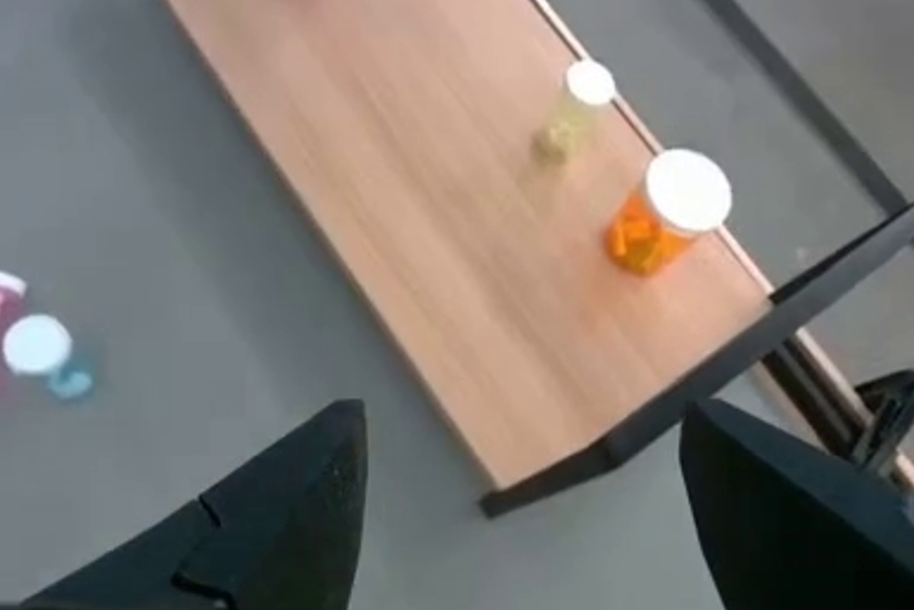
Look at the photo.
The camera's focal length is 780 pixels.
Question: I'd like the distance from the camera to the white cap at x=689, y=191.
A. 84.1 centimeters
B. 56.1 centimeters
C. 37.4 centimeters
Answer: C.

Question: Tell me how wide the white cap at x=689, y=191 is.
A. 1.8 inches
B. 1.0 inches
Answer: A.

